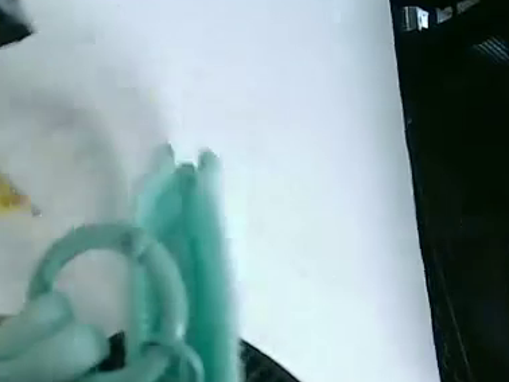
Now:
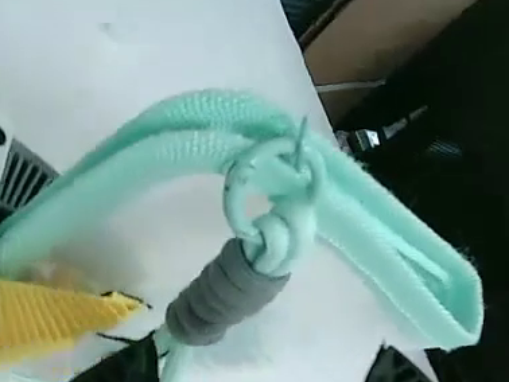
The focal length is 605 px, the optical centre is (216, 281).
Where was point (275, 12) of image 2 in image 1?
out of view
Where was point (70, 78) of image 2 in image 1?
out of view
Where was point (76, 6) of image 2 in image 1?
out of view
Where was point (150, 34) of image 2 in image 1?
out of view
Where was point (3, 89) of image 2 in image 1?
out of view
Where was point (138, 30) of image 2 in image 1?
out of view
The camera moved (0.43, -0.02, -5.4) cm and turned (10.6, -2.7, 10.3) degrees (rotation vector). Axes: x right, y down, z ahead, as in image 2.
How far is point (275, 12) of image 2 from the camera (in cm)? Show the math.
In image 1: out of view, so can't triangulate
Depth by eye ≈ 54.9 cm
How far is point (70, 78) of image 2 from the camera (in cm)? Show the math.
In image 1: out of view, so can't triangulate
Depth by eye ≈ 39.3 cm
